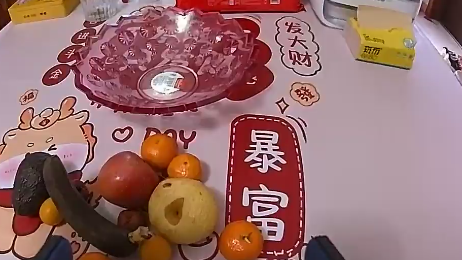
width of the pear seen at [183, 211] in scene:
7cm.
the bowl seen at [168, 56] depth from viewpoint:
53cm.
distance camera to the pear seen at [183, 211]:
29cm.
